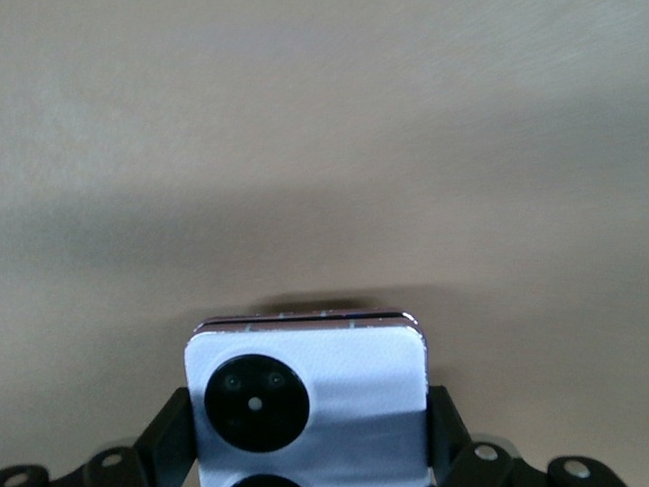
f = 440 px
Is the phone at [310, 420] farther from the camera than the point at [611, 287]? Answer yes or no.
No.
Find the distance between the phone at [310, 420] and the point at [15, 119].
15 centimetres.
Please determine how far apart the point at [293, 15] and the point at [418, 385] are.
13 centimetres.
